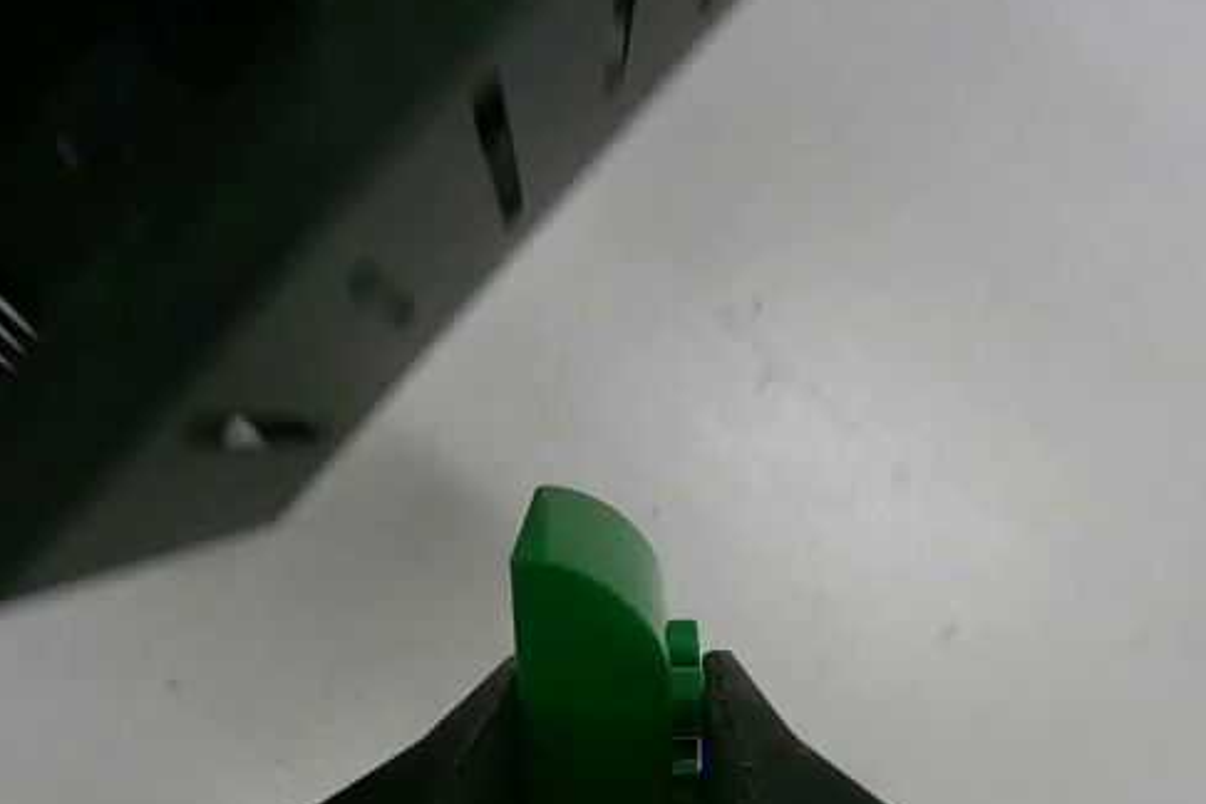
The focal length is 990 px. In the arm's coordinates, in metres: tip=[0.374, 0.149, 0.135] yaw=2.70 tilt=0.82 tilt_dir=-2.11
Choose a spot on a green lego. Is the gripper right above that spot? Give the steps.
Green lego: at (591, 693)
Going straight down, the gripper lands at: (623, 674)
Gap right in the image ≈ -0.005 m
Gap up in the image ≈ 0.001 m
Image right, in the arm's axes = (cos(yaw), sin(yaw)) = (cos(2.70), sin(2.70)) = (-0.904, 0.427)
Image up, in the arm's axes = (-sin(yaw), cos(yaw)) = (-0.427, -0.904)
Move = gap right · image right + gap up · image up = -0.005 · (-0.904, 0.427) + 0.001 · (-0.427, -0.904) = (0.004, -0.003) m
New position = tip + move = (0.374, 0.149) + (0.004, -0.003) = (0.378, 0.146) m
Distance to move = √(0.004² + (-0.003)²) = 0.005 m
Lined up (within 0.02 m)? 0.005 < 0.02, so yes
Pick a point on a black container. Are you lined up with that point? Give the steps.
Black container: at (234, 194)
Going straight down, the gripper lands at: (623, 674)
Gap right in the image ≈ -0.050 m
Gap up in the image ≈ 0.065 m
Image right, in the arm's axes = (cos(yaw), sin(yaw)) = (cos(2.70), sin(2.70)) = (-0.904, 0.427)
Image up, in the arm's axes = (-sin(yaw), cos(yaw)) = (-0.427, -0.904)
Move = gap right · image right + gap up · image up = -0.050 · (-0.904, 0.427) + 0.065 · (-0.427, -0.904) = (0.017, -0.080) m
New position = tip + move = (0.374, 0.149) + (0.017, -0.080) = (0.391, 0.069) m
Distance to move = √(0.017² + (-0.080)²) = 0.082 m
Lined up (within 0.02 m)? 0.082 ≥ 0.02, so no
